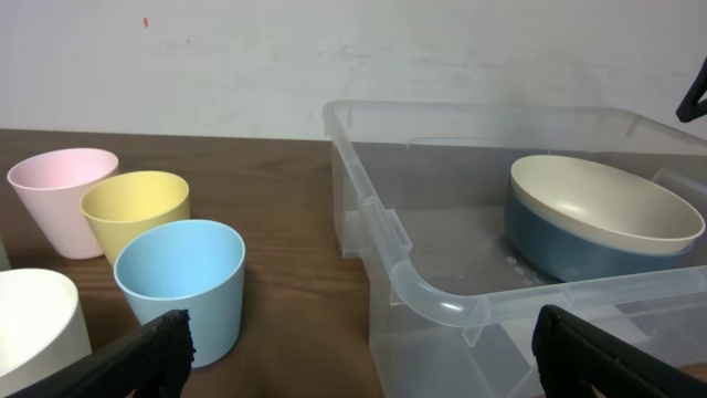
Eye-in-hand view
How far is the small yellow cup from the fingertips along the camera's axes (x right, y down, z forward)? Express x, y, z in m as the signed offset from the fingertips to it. (-0.193, -0.033, 0.218)
